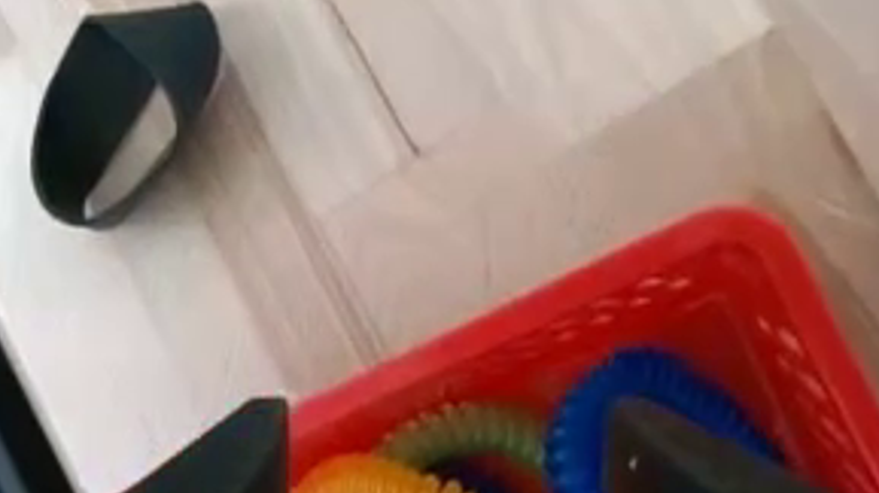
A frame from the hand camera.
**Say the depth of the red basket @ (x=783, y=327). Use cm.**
approximately 12.9 cm

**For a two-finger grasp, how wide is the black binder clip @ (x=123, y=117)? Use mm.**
approximately 31 mm

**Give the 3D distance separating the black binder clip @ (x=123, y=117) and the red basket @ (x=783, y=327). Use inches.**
approximately 5.8 in

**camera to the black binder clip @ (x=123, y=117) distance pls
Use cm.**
approximately 22.1 cm

